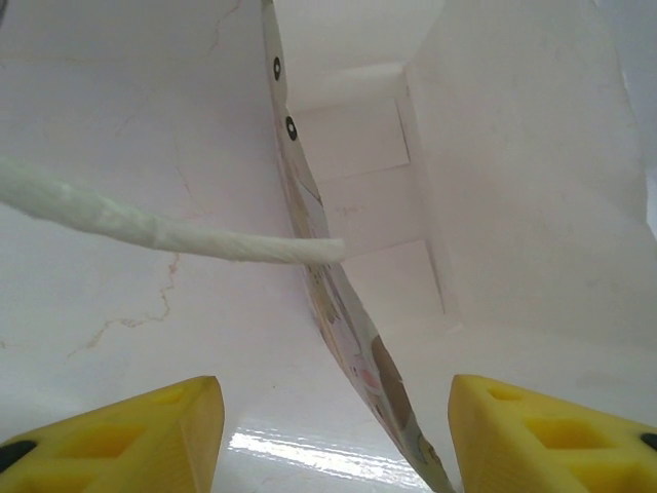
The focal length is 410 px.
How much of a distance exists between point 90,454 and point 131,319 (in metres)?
0.299

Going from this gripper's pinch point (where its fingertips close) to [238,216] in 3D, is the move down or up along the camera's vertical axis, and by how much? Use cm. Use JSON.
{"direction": "up", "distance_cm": 6.1}

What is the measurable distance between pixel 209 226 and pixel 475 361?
0.862 ft

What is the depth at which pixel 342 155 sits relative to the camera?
367mm

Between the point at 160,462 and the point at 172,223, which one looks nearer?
the point at 160,462

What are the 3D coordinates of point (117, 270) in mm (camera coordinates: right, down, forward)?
(-180, 21, 342)

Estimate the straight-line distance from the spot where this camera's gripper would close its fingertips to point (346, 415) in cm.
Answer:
27.7

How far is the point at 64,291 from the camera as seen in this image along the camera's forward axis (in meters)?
0.337

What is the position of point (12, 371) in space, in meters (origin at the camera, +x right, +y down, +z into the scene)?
(-0.260, 0.103, 0.328)

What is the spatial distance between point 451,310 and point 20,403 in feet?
1.215

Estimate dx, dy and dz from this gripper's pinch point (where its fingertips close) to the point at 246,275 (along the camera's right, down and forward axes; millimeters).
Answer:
(-73, -9, 256)

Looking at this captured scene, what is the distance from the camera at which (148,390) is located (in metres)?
0.335

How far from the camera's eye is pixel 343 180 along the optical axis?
366 millimetres

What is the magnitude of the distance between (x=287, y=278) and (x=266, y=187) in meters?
0.083

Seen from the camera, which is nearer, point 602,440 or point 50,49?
point 602,440

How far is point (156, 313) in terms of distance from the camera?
0.341 meters

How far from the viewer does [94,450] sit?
0.231ft

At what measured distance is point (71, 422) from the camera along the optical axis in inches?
2.77

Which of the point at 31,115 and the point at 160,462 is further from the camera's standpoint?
the point at 31,115

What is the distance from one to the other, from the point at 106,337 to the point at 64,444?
0.311 m

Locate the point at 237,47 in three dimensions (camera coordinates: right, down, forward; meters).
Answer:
(-0.084, -0.182, 0.368)

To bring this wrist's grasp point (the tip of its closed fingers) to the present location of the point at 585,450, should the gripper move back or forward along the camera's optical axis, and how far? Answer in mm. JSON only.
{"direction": "back", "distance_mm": 34}

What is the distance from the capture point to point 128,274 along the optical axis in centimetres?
34.2

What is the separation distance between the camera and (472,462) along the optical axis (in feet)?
0.264

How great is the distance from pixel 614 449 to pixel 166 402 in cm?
7.7
